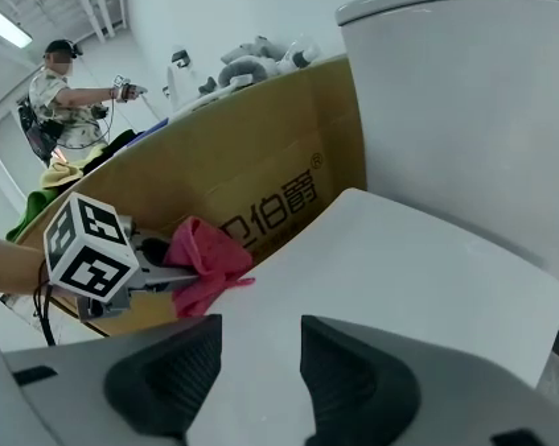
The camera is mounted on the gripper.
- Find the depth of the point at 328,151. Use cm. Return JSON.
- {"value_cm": 43.2}
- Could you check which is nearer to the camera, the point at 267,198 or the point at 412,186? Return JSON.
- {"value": "point at 412,186"}
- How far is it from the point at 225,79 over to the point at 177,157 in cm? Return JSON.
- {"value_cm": 26.9}
